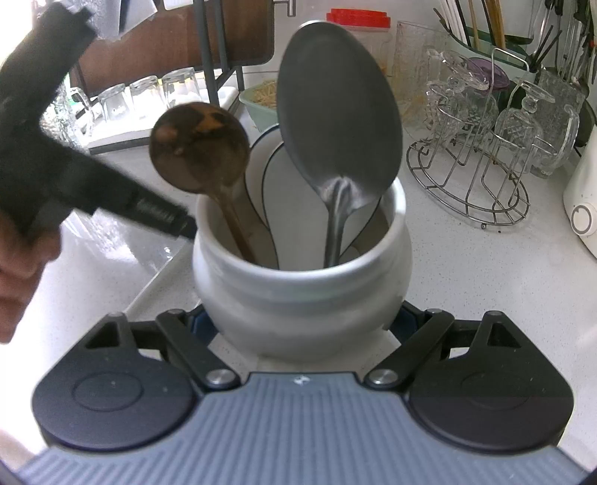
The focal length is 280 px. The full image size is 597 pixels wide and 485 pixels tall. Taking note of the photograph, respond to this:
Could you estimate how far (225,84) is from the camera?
44.4 cm

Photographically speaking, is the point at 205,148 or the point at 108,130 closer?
the point at 205,148

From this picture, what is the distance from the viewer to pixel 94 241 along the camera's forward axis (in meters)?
0.236

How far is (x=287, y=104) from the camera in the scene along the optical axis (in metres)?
0.070

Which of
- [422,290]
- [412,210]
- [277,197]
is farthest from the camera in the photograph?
[412,210]

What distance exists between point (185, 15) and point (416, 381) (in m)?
0.478

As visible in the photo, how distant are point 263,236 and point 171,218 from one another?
0.064 m

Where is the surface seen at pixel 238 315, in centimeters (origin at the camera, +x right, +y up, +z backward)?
(-2.0, -2.5, -7.9)

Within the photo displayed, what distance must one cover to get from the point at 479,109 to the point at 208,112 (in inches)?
11.66

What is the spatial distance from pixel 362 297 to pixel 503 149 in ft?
1.105

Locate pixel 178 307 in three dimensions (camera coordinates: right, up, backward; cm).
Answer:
(-9.5, -5.7, -18.9)

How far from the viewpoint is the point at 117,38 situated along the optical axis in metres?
0.238

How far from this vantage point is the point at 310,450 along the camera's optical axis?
3.6 cm

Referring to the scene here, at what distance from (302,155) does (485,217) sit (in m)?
0.258

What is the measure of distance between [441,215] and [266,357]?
0.231 metres

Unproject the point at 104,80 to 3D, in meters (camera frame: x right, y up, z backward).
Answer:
(-0.349, 0.267, -0.334)

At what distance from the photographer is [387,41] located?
0.300 m

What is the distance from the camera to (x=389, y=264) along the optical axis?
81mm

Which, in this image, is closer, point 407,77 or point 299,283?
point 299,283

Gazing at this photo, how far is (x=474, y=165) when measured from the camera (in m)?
0.303

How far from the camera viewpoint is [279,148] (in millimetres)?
91

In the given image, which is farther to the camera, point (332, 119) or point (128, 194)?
point (128, 194)

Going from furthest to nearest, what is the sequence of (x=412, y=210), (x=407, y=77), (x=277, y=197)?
(x=407, y=77)
(x=412, y=210)
(x=277, y=197)
